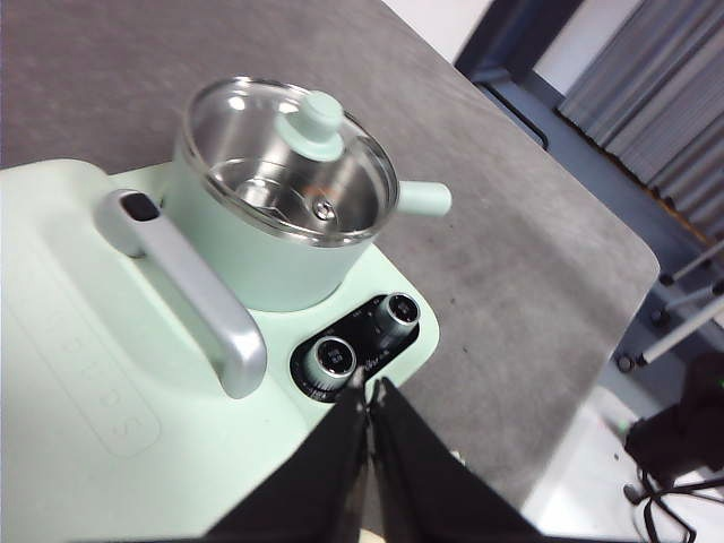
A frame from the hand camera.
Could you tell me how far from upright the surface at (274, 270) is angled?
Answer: Approx. 3°
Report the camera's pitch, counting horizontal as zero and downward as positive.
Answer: Approx. 43°
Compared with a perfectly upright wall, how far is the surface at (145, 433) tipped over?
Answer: Approx. 89°
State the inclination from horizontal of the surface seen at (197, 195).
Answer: Approx. 90°
